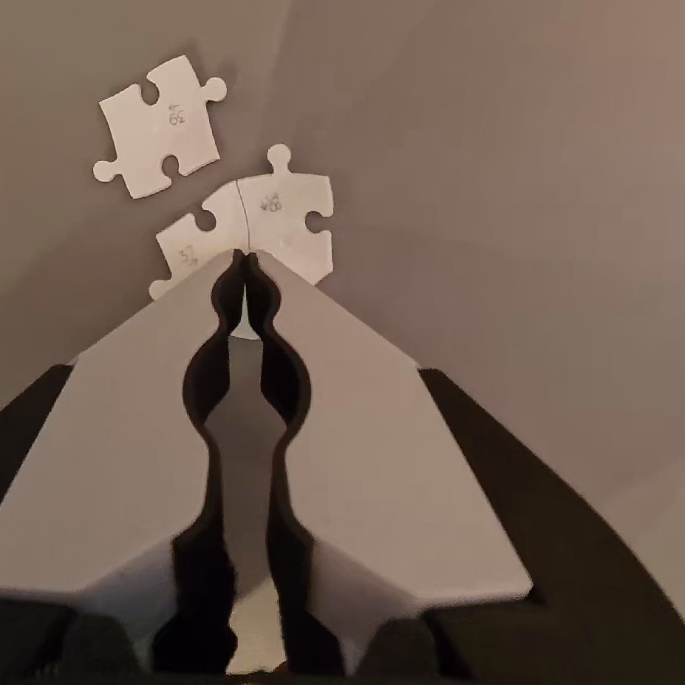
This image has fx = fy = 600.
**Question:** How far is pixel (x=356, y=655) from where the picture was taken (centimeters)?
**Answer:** 7.8 centimeters

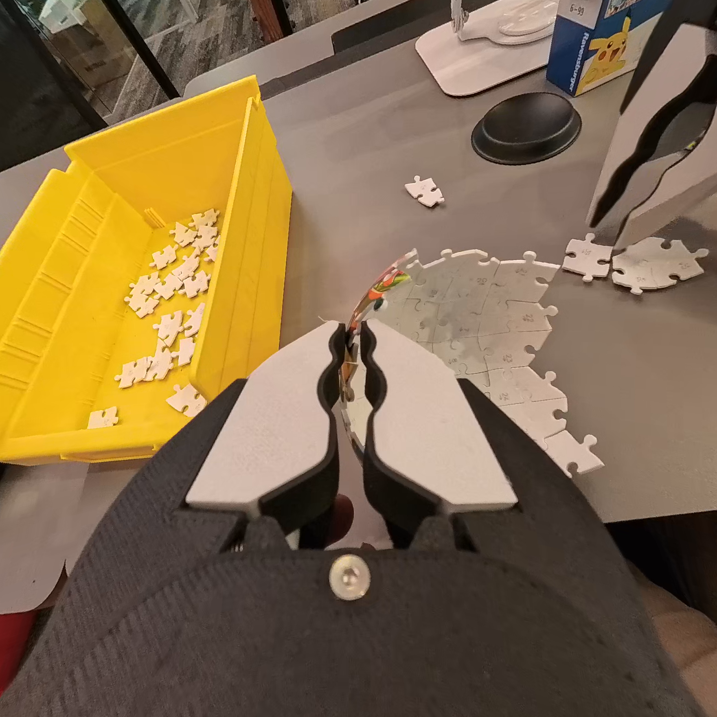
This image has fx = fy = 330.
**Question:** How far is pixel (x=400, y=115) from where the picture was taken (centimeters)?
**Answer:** 36.4 centimeters

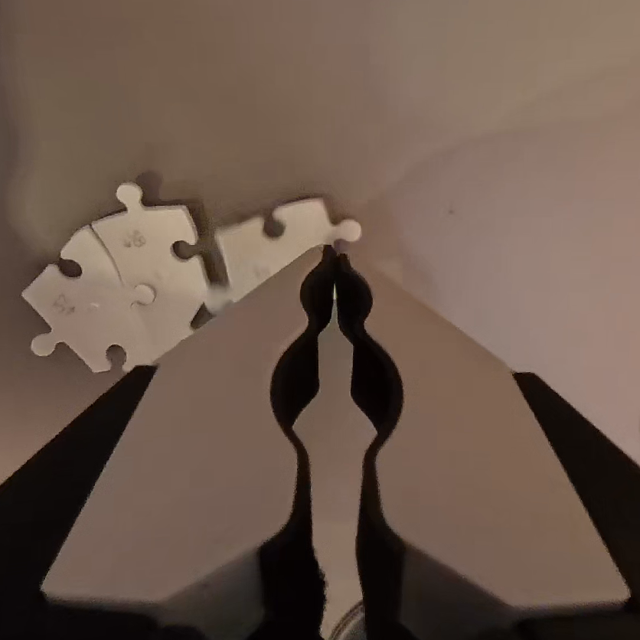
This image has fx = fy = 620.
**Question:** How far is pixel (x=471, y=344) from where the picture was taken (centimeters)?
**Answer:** 10.1 centimeters

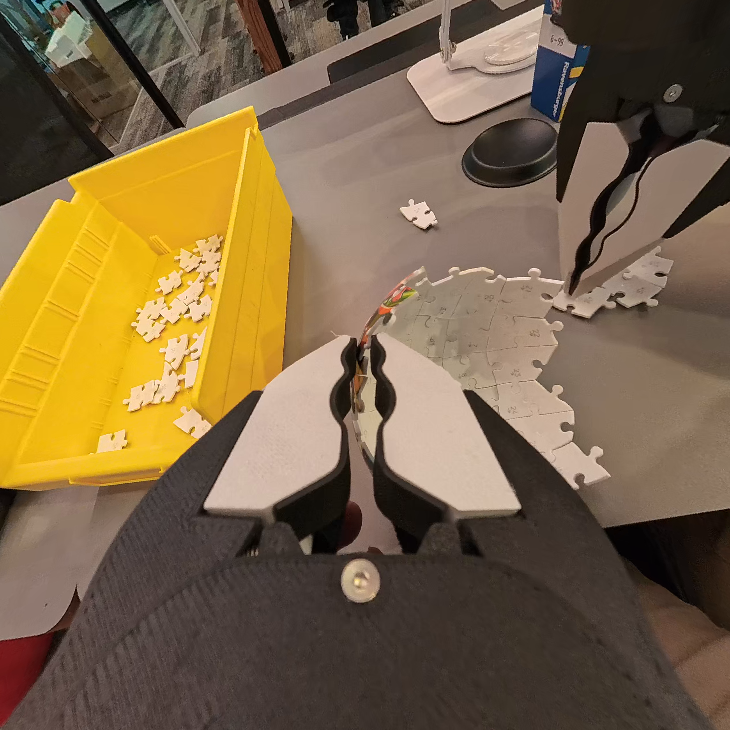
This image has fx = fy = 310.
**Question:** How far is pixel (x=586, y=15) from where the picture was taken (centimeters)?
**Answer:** 8.5 centimeters

